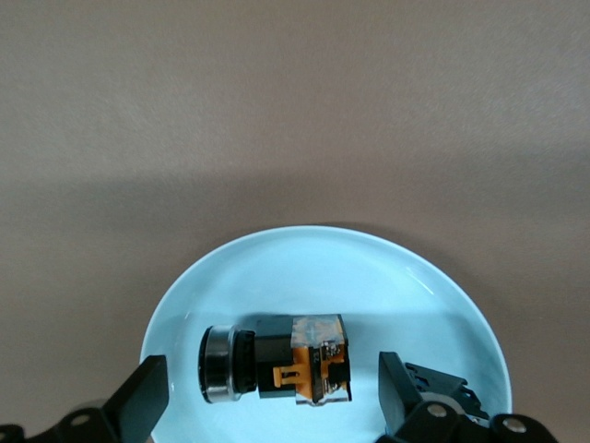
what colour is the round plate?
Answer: pale blue
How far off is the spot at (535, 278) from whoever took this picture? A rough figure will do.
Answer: Roughly 16 cm.
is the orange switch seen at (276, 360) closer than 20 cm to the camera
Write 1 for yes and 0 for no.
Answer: 1
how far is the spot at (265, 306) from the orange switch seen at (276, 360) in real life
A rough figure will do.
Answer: Roughly 4 cm.
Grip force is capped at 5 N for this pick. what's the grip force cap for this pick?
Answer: 5 N
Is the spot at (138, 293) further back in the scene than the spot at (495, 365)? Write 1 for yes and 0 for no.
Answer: 1
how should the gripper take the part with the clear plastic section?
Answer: gently, across the body
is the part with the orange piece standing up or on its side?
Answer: on its side
